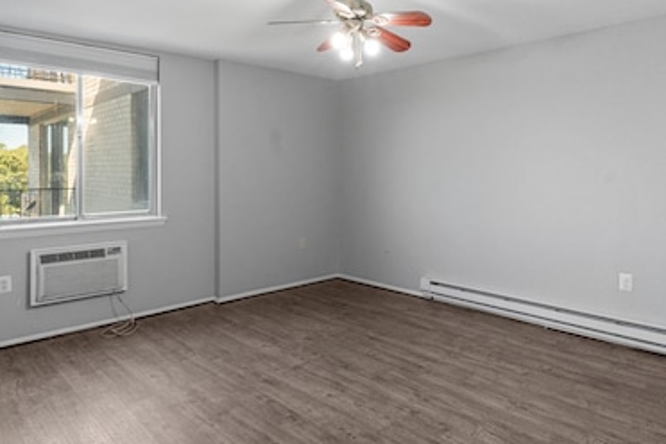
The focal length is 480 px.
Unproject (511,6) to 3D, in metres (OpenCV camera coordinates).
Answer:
(1.27, -1.53, 3.13)

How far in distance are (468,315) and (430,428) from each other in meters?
2.05

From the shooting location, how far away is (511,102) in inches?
167

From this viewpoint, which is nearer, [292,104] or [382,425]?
[382,425]

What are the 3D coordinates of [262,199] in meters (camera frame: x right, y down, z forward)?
(-0.75, -0.28, 5.47)

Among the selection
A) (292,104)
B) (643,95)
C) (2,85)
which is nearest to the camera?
(643,95)

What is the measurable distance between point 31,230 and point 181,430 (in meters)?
2.34

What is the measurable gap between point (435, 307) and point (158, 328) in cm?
257

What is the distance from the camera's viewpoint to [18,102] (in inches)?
162

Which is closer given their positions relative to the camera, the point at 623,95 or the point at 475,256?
the point at 623,95

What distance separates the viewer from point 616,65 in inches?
138

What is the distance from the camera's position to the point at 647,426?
2598mm

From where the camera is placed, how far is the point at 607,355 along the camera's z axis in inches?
140

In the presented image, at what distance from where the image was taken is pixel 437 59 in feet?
15.7

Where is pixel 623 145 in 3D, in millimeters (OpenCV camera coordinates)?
(2313, -605, 3559)

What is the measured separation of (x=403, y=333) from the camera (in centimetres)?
417

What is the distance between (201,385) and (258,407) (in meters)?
0.52

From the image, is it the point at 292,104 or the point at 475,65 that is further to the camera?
the point at 292,104

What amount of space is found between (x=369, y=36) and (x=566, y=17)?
5.38 ft

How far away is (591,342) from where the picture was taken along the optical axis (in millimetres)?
3826

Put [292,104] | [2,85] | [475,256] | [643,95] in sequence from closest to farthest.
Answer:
1. [643,95]
2. [2,85]
3. [475,256]
4. [292,104]

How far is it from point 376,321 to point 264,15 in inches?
110

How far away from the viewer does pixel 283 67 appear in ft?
17.4
